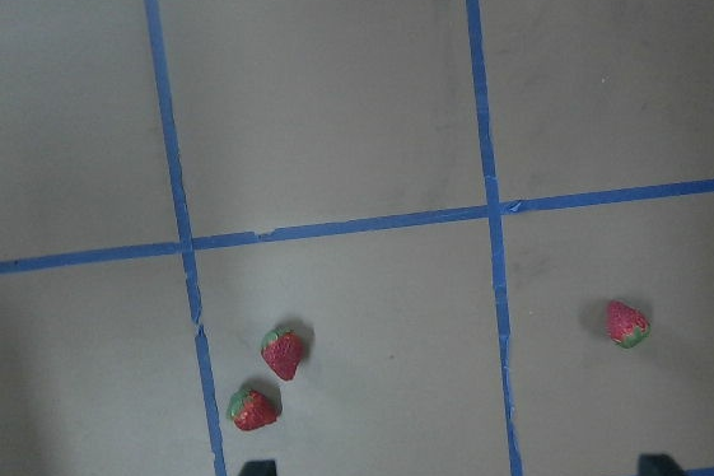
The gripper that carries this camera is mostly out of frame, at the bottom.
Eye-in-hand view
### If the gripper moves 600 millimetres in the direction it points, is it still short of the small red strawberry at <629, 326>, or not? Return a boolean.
false

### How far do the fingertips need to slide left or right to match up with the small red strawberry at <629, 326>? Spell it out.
one hundred fifty-one millimetres right

